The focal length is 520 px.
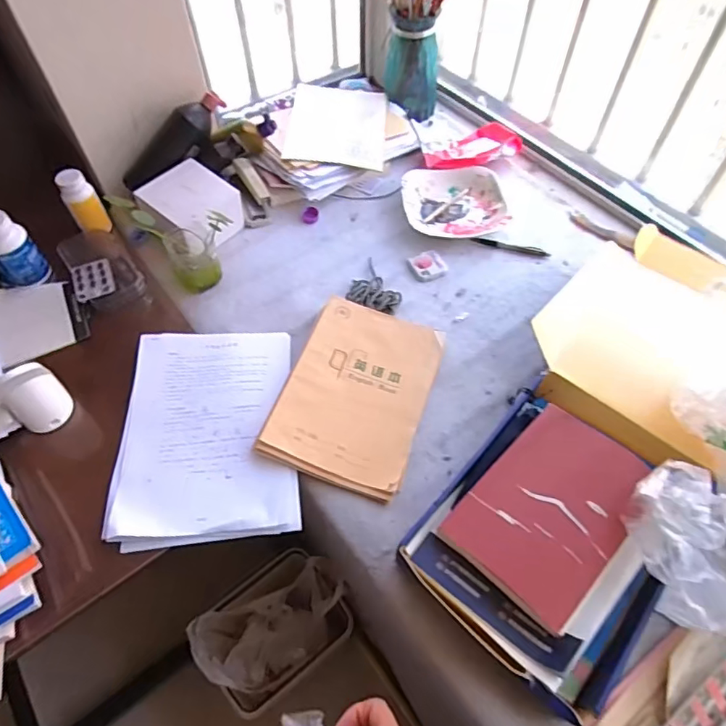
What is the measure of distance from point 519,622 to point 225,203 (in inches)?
28.65

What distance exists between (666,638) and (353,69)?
1.146m

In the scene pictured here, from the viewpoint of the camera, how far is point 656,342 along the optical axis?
2.044 ft

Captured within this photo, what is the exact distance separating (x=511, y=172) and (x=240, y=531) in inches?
31.24

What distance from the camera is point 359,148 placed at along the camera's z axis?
0.937 m

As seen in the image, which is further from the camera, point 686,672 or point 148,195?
point 148,195

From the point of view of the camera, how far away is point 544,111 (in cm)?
101.3

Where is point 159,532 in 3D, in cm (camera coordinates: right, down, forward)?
(-23.4, 19.5, 59.7)

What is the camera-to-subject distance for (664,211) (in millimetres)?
911

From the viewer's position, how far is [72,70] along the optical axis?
0.777 metres

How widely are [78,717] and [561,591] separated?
100.0cm

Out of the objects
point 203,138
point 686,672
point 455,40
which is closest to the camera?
point 686,672

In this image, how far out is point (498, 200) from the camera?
0.915m

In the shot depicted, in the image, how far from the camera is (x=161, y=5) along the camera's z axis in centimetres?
80.1

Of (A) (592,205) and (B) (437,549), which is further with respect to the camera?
(A) (592,205)

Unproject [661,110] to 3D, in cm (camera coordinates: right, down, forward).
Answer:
(48.7, -41.2, 84.6)

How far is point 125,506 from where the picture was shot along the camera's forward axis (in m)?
0.607

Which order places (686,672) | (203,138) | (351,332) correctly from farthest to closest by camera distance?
(203,138) > (351,332) > (686,672)

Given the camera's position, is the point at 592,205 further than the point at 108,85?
Yes

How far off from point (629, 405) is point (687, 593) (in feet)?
0.746

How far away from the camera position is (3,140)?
1207 mm

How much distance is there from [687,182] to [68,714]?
1.483 metres

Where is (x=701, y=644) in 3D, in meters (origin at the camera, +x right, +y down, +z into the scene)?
(0.347, 0.289, 0.532)
